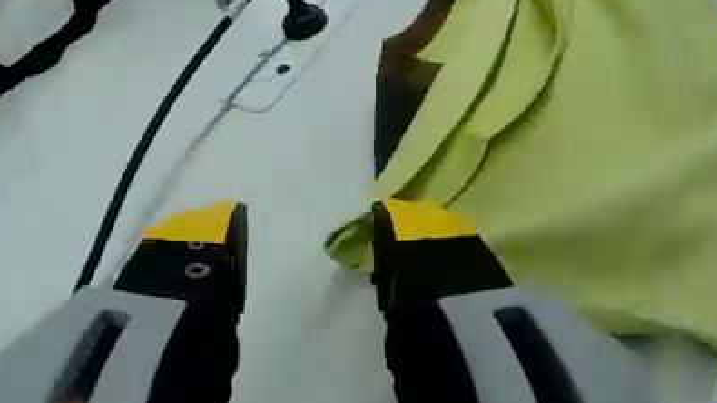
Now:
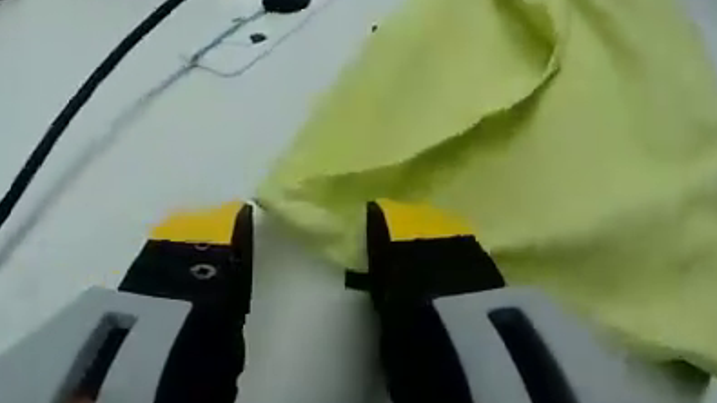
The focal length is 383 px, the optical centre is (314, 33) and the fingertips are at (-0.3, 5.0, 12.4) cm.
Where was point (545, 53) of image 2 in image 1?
[551, 33]
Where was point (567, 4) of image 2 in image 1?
out of view
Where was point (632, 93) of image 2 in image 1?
[638, 61]
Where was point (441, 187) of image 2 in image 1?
[460, 191]
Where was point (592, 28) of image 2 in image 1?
out of view
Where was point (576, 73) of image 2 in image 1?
[579, 45]
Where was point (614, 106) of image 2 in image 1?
[619, 70]
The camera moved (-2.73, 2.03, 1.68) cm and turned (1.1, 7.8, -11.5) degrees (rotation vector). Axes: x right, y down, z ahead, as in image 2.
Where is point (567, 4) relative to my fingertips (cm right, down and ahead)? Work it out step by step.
In image 1: out of view, so can't triangulate
Depth ~ 22.6 cm
Right of the camera ~ 17.8 cm
Down from the camera ~ -2.1 cm
Offset = (right, down, depth) - fingertips = (17.8, -2.1, 22.6) - (-0.3, 5.0, 12.4) = (18.1, -7.1, 10.2) cm
Would closing now pinch that exact spot? no
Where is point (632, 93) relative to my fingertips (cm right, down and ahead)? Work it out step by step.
In image 1: (638, 61)
Lens distortion: too large to triangulate
Depth ~ 15.2 cm
Right of the camera ~ 17.2 cm
Down from the camera ~ 3.2 cm
Offset = (right, down, depth) - fingertips = (17.2, 3.2, 15.2) - (-0.3, 5.0, 12.4) = (17.5, -1.8, 2.8) cm
Would closing now pinch that exact spot? no
